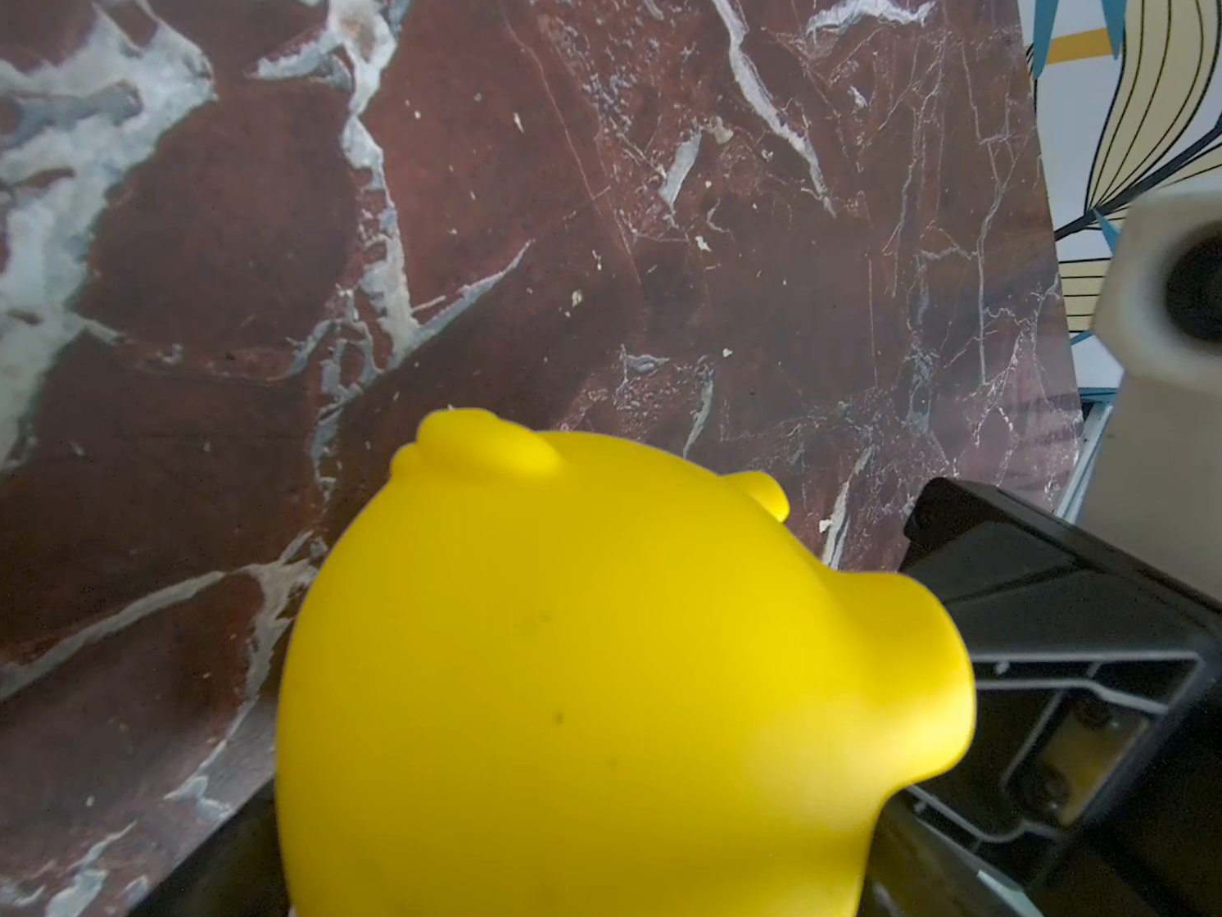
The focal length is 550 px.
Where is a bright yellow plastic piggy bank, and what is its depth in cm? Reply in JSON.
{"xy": [578, 640], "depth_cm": 6.6}
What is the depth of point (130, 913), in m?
0.065
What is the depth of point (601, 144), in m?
0.185
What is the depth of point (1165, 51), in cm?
37.8
